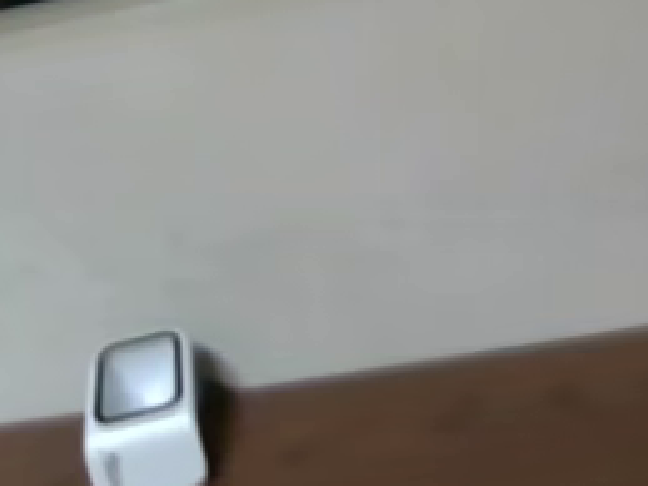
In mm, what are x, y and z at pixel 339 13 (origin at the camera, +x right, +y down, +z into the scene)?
(12, -184, 637)

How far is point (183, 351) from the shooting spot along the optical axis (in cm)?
69.2

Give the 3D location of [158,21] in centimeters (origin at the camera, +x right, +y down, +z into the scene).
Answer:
(-13.4, -18.0, 65.0)

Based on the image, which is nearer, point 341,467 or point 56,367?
point 341,467

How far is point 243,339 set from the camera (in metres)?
0.76

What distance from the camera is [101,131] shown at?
27.14 inches

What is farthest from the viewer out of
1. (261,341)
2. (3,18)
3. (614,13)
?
(261,341)

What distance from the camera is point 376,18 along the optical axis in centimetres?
63.6

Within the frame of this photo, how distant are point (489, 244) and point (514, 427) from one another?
0.15 m

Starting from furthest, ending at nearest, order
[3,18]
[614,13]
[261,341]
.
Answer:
[261,341] > [3,18] > [614,13]

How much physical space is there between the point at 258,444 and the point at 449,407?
0.16 metres

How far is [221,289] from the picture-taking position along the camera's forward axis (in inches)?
29.15

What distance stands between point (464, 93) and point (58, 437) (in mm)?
485

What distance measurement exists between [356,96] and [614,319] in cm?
30.6

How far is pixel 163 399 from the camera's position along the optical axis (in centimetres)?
66.9

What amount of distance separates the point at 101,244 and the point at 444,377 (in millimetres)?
326

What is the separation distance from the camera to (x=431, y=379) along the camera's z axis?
2.403 feet

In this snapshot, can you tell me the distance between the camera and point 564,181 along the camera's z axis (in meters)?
0.68

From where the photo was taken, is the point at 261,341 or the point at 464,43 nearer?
the point at 464,43

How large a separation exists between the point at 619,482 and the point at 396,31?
1.216ft

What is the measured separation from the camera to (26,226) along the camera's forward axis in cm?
73.0

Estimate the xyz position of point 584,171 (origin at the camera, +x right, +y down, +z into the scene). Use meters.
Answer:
(0.219, -0.060, 0.674)
